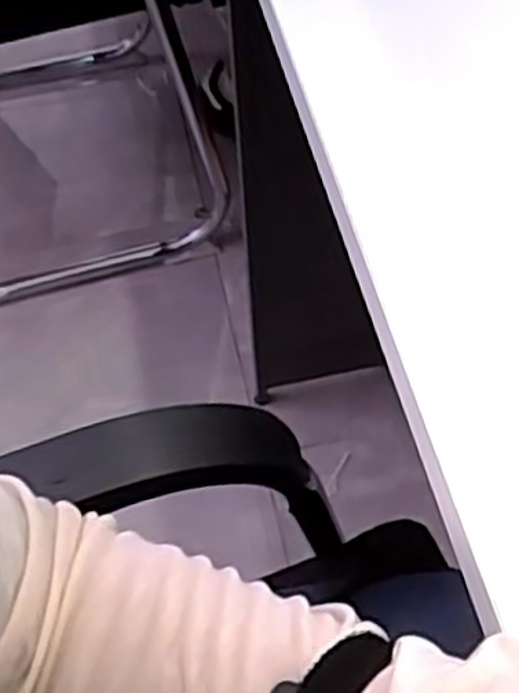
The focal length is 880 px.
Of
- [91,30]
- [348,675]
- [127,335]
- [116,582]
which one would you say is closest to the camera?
[348,675]

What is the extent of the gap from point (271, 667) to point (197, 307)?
1138 millimetres

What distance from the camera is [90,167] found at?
1657mm

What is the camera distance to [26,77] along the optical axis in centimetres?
171.2

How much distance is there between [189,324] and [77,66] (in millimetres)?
642

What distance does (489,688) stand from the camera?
0.866ft

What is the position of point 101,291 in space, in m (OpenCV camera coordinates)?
(-0.243, -0.088, 1.398)

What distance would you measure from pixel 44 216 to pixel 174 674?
1.396 m

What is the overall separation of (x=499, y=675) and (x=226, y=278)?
3.855ft

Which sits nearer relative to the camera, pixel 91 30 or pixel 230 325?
pixel 230 325

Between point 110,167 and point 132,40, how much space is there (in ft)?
0.849

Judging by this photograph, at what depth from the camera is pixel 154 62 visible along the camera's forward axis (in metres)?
1.759

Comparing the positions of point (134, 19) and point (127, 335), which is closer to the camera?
point (127, 335)

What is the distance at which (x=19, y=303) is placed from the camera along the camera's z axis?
138.7cm

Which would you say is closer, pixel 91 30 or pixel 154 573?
pixel 154 573

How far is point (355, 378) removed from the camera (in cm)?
121.9

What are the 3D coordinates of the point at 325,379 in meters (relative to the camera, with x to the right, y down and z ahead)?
(0.094, 0.045, 1.222)

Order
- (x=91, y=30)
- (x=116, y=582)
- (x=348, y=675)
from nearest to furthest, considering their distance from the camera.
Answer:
(x=348, y=675) < (x=116, y=582) < (x=91, y=30)

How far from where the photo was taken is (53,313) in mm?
1399

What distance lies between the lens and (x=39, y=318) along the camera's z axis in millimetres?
1396

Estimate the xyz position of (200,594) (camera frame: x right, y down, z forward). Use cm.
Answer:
(-2.1, 9.0, 32.8)

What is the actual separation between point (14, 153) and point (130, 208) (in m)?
0.231

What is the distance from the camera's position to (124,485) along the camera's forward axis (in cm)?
43.5
